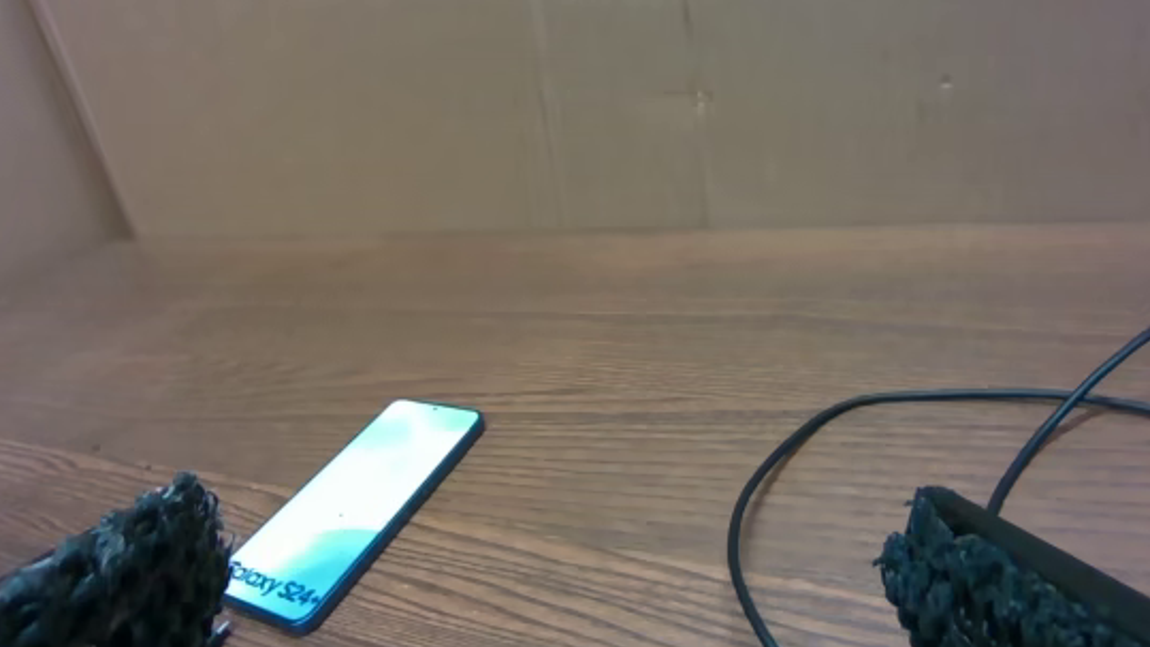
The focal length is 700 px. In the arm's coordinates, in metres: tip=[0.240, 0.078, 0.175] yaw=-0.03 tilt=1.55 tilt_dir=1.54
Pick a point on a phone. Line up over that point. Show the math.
Phone: at (310, 554)
Where the gripper would land: below the picture
Offset right in the picture ≈ -0.168 m
Offset up in the picture ≈ 0.180 m
Picture right, in the arm's axes = (cos(yaw), sin(yaw)) = (cos(-0.03), sin(-0.03)) = (1.000, -0.030)
Picture up, in the arm's axes = (-sin(yaw), cos(yaw)) = (0.030, 1.000)
Move = offset right * picture right + offset up * picture up = -0.168 * (1.000, -0.030) + 0.180 * (0.030, 1.000) = (-0.163, 0.185) m
Goal = tip + move = (0.240, 0.078) + (-0.163, 0.185) = (0.077, 0.263) m
Length of the move = sqrt((-0.163)^2 + 0.185^2) = 0.247 m
Lined up already (within 0.02 m)? 0.247 >= 0.02, so no
